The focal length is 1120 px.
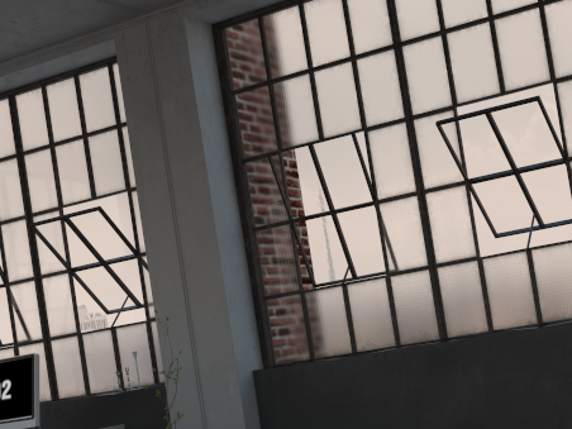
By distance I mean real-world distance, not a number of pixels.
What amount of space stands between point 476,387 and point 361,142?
31.5 meters

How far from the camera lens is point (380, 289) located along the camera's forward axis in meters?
6.82

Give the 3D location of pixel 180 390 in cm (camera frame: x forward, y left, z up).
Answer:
(719, 67, -112)

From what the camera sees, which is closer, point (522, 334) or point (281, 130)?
point (522, 334)

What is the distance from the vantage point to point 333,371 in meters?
6.79

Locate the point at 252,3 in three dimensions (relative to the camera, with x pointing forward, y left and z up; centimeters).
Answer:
(718, 20, 131)

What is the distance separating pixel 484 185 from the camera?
652 cm

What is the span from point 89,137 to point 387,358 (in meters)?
2.81

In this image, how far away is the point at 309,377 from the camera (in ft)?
22.6

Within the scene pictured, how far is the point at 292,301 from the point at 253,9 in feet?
6.15

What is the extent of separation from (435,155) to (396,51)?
0.67 m

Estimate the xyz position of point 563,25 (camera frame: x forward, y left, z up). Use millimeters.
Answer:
(6274, -1559, 1060)

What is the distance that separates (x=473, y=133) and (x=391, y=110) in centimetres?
70

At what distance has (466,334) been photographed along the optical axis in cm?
650

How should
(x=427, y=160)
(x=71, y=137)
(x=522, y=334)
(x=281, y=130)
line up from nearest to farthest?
1. (x=522, y=334)
2. (x=427, y=160)
3. (x=281, y=130)
4. (x=71, y=137)

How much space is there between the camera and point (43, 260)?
8.25 m

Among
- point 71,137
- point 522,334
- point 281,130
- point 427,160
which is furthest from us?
point 71,137

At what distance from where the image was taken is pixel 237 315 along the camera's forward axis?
7090mm

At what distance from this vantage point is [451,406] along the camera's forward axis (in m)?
6.37

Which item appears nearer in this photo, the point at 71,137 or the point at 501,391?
the point at 501,391

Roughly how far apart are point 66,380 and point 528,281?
139 inches

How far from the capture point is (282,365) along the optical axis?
713cm

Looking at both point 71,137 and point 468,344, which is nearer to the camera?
point 468,344
